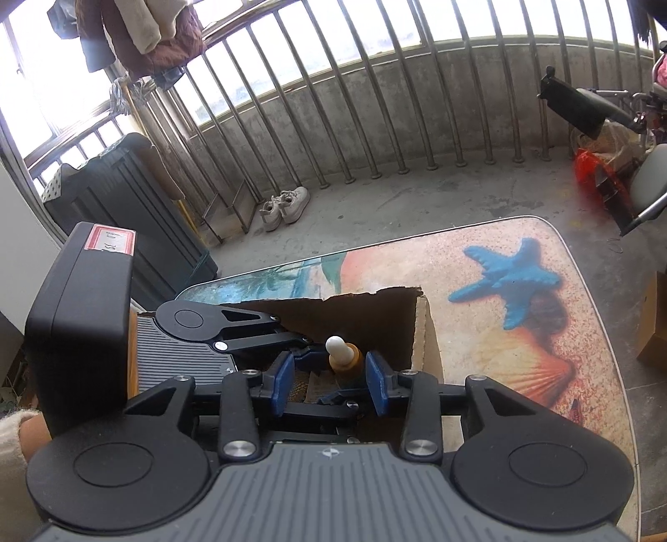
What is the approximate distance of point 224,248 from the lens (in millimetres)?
1561

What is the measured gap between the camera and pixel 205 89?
1.342 meters

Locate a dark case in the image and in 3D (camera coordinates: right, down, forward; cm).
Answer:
(125, 200), at (-76.4, -30.5, 93.1)

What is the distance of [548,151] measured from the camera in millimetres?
1142

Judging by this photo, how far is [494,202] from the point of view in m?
1.068

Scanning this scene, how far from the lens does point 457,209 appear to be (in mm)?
1116

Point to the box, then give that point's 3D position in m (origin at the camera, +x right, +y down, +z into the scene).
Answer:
(375, 309), at (0.026, 0.015, 0.184)

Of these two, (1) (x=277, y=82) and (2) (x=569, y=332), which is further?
(1) (x=277, y=82)

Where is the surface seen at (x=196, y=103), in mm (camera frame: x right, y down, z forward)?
(-775, -1023, 1427)

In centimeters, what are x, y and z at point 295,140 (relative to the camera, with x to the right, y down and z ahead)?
(-19.5, -74.5, 149.4)

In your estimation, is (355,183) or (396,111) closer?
(396,111)

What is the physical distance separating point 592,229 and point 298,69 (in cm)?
140.2

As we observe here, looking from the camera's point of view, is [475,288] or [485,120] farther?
[485,120]

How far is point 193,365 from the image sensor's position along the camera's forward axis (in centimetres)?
13.2

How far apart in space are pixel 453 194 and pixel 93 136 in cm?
185.7

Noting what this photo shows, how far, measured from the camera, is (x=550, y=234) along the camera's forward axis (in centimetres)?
28.2

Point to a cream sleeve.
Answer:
(13, 430)

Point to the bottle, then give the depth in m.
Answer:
[343,357], 0.171 m

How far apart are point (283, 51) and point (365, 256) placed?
132.1cm

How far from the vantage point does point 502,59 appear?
92.8cm

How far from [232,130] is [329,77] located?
2.077 feet
